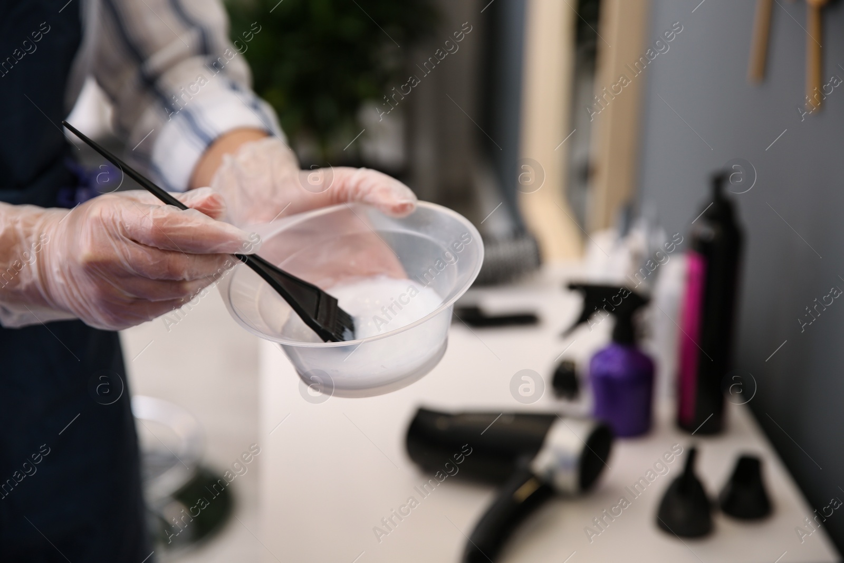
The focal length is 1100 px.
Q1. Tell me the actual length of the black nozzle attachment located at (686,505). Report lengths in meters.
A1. 0.065

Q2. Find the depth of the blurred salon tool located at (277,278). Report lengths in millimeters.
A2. 632

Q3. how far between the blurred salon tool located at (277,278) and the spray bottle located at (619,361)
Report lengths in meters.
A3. 0.364

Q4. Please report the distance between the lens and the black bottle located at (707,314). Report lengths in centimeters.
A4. 87.1

